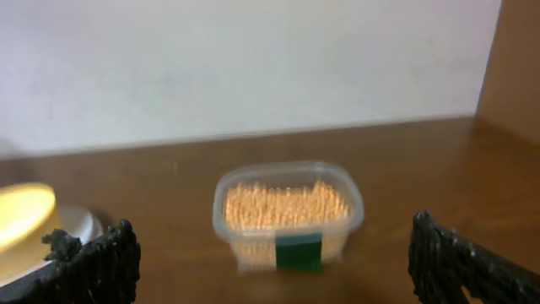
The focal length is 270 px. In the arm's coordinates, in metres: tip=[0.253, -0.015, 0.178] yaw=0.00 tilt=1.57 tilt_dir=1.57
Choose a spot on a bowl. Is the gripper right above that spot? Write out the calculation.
Bowl: at (20, 210)
Spot straight below the gripper: below the image
Error right in the image ≈ -0.294 m
Error up in the image ≈ 0.183 m
Image right, in the arm's axes = (cos(yaw), sin(yaw)) = (cos(0.00), sin(0.00)) = (1.000, 0.000)
Image up, in the arm's axes = (-sin(yaw), cos(yaw)) = (0.000, 1.000)
Move = error right × image right + error up × image up = -0.294 × (1.000, 0.000) + 0.183 × (0.000, 1.000) = (-0.294, 0.183) m
New position = tip + move = (0.253, -0.015) + (-0.294, 0.183) = (-0.041, 0.168) m
Length of the move = √((-0.294)² + 0.183²) = 0.346 m
Lined up (within 0.02 m)? 0.346 ≥ 0.02, so no
